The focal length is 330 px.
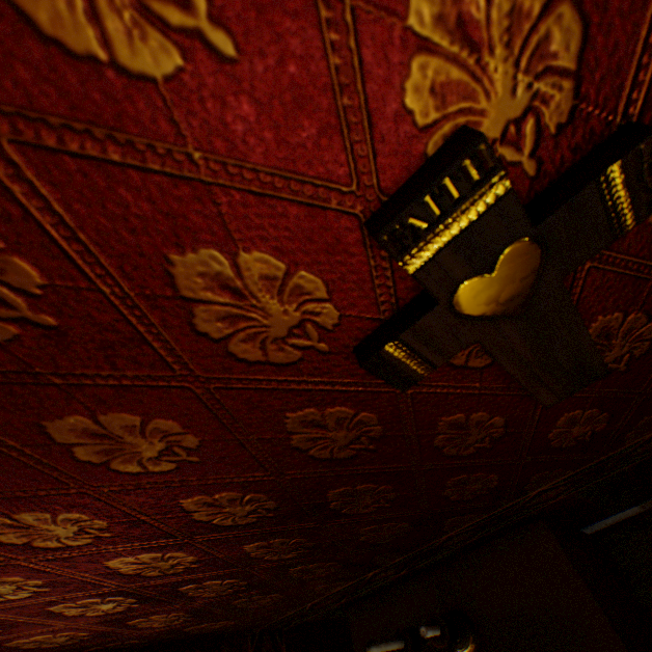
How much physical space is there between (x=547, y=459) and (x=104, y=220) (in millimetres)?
1286

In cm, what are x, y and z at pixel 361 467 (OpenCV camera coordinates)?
(9, 35, 82)

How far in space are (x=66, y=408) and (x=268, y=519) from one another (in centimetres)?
62

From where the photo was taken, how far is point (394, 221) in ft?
1.19

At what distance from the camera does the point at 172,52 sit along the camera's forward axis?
0.27 meters

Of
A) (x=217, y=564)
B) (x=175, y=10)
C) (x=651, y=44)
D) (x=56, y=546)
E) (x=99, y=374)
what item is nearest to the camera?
(x=175, y=10)

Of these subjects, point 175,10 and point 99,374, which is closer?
point 175,10

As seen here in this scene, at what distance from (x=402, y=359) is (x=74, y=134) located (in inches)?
18.2

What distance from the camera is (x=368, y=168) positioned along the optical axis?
0.36 meters

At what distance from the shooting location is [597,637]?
1198mm

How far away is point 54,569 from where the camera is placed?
825 millimetres

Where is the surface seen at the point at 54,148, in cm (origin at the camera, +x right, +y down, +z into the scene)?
(-24, -16, 29)

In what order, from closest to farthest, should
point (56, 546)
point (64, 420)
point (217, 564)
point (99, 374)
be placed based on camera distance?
point (99, 374), point (64, 420), point (56, 546), point (217, 564)

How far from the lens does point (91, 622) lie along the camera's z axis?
1150 millimetres

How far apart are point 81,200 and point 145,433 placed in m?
0.39

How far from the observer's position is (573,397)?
0.81 metres

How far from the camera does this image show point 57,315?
39cm

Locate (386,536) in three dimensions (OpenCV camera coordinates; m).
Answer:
(0.22, 0.77, 1.22)

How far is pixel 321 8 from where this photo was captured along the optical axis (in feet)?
0.89

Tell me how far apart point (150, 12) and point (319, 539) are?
1.26 metres

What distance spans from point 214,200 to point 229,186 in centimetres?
2

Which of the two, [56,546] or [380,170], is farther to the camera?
[56,546]

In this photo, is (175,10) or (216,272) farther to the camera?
(216,272)
